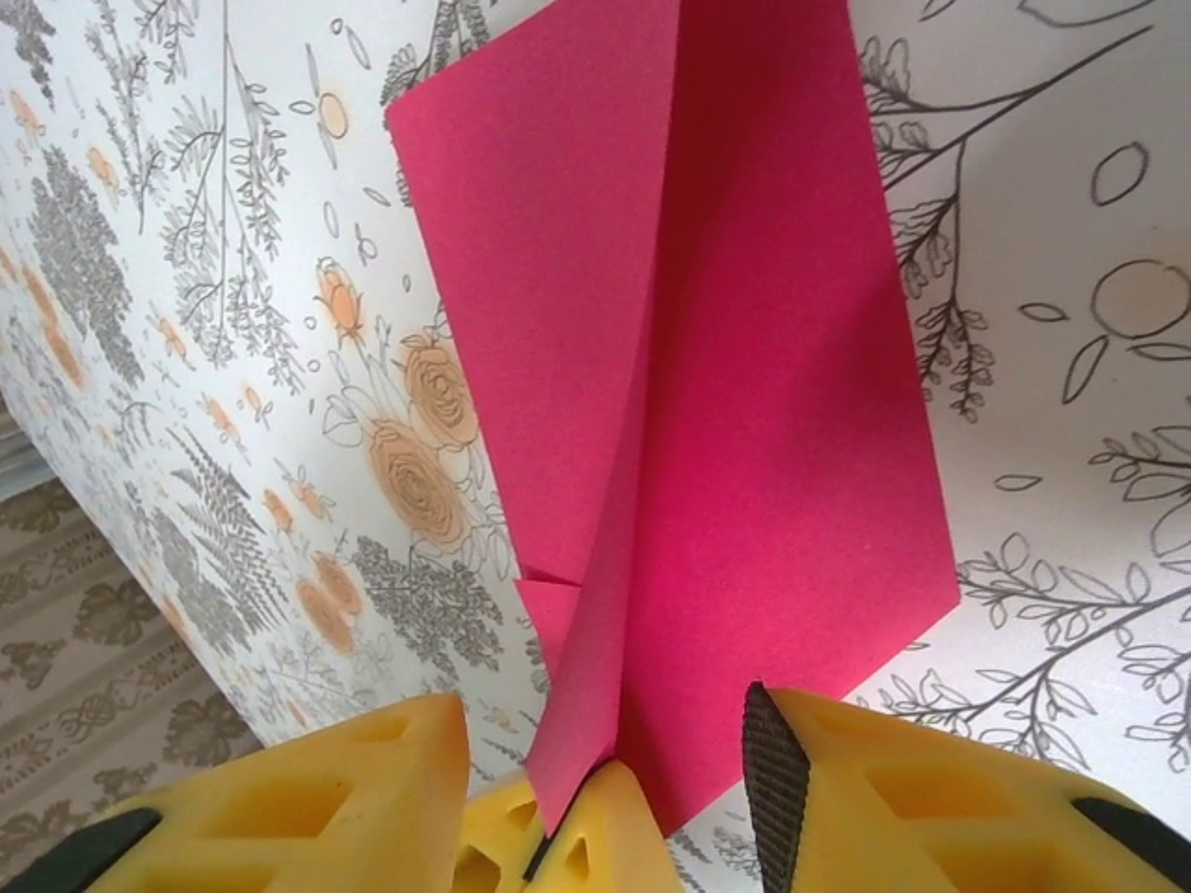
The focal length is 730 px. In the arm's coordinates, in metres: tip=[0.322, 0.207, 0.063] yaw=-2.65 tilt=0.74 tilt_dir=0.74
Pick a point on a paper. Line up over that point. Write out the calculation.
Paper: pixel (782, 410)
Spot straight below the gripper: (761, 566)
Error right in the image ≈ -0.001 m
Error up in the image ≈ 0.027 m
Image right, in the arm's axes = (cos(yaw), sin(yaw)) = (cos(-2.65), sin(-2.65)) = (-0.882, -0.472)
Image up, in the arm's axes = (-sin(yaw), cos(yaw)) = (0.472, -0.882)
Move = error right * image right + error up * image up = -0.001 * (-0.882, -0.472) + 0.027 * (0.472, -0.882) = (0.014, -0.023) m
New position = tip + move = (0.322, 0.207) + (0.014, -0.023) = (0.336, 0.184) m
Length of the move = sqrt(0.014^2 + (-0.023)^2) = 0.027 m
Lined up already (within 0.02 m)? 0.027 >= 0.02, so no
